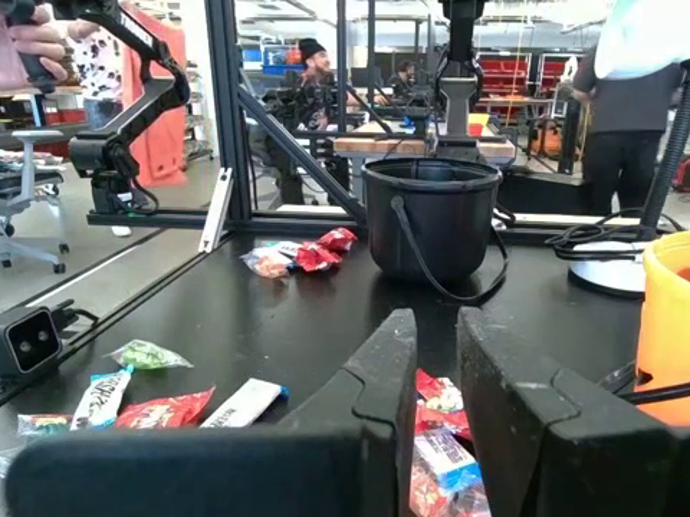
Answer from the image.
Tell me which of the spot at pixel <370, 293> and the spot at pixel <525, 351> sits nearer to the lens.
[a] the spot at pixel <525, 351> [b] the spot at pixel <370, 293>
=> [a]
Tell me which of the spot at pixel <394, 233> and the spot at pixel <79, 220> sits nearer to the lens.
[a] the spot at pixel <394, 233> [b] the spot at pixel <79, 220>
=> [a]
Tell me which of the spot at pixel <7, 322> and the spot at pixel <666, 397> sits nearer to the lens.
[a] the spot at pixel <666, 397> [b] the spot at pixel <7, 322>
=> [a]
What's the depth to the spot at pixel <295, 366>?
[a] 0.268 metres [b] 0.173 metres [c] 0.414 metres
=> [c]
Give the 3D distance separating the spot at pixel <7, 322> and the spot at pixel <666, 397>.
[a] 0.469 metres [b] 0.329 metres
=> [a]
